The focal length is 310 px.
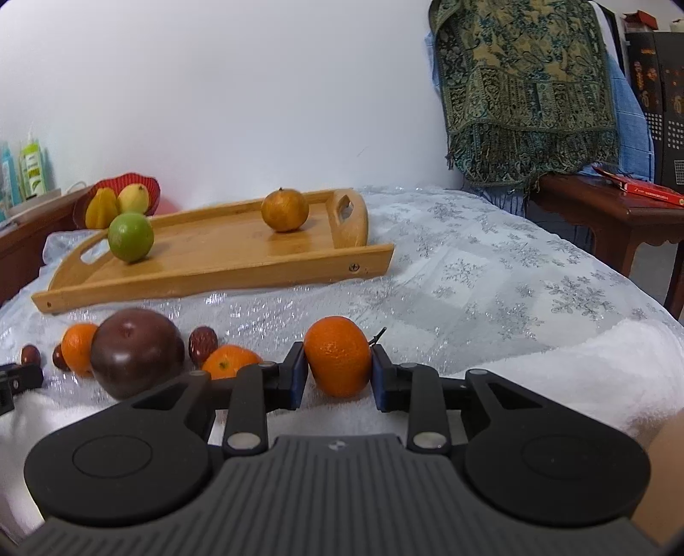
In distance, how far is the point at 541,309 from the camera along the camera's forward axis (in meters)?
0.21

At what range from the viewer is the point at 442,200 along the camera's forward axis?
0.52 m

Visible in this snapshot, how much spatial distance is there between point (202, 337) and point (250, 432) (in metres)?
0.14

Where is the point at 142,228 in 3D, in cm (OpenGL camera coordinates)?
(-22.7, 5.1, -31.8)

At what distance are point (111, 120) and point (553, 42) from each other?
3.935ft

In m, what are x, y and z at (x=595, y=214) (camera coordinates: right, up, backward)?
(0.473, 0.107, -0.436)

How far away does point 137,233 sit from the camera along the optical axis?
1.022 ft

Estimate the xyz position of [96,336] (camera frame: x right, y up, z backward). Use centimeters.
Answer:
(-14.8, -4.0, -15.2)

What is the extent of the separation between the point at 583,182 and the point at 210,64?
921mm

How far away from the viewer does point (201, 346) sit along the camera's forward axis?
18.2 centimetres

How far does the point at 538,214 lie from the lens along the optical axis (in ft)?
2.03

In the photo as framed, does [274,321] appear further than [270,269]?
No

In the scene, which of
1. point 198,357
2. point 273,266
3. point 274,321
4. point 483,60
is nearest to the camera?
point 198,357

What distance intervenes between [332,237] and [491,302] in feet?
0.57

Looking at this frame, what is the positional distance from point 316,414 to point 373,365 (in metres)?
0.04

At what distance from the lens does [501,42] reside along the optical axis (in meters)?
0.54

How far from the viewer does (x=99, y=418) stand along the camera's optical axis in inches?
2.09

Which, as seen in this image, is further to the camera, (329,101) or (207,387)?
(329,101)

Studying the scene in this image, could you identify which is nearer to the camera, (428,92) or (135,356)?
(135,356)

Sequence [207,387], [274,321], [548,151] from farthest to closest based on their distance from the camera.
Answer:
[548,151] > [274,321] > [207,387]

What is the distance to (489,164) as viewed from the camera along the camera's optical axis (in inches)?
24.25

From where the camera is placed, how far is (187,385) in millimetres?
80

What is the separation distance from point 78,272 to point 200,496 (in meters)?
0.39
